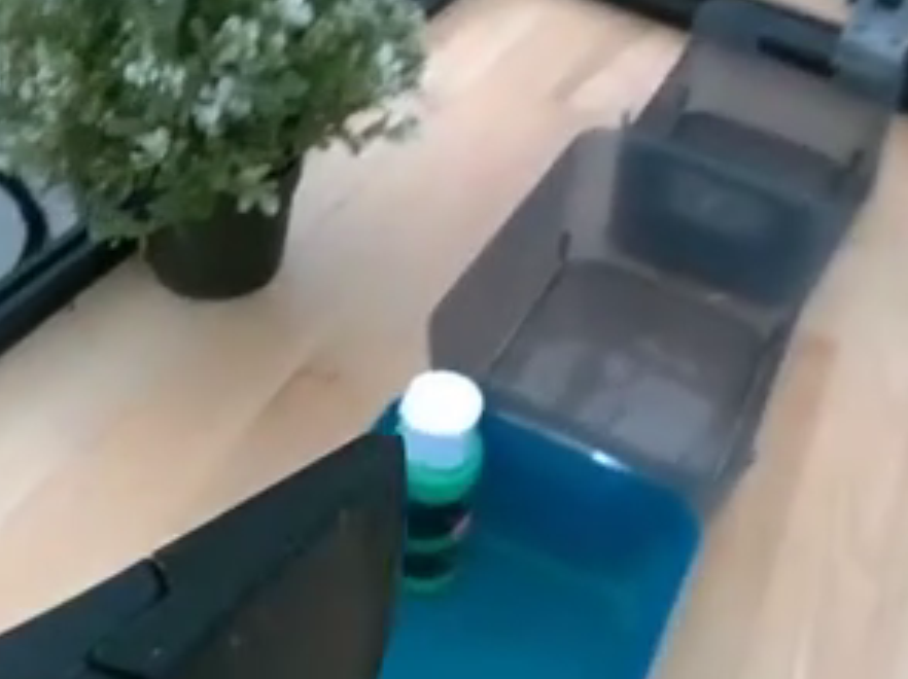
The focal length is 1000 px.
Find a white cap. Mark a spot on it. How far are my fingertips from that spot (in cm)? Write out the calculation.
Where the fingertips would meet: pixel (681, 459), depth ~ 11.0 cm
White cap: pixel (440, 408), depth ~ 33.7 cm
Ahead = object depth - fingertip depth = 33.7 - 11.0 = 22.7 cm
Right of the fingertips ~ -6.0 cm
Down from the fingertips ~ 2.3 cm
Distance = sqrt(ahead**2 + right**2 + down**2) = sqrt(22.7**2 + (-6.0)**2 + 2.3**2) = 23.6 cm
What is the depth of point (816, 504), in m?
0.466
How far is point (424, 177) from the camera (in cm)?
59.2
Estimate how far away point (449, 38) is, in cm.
71.6
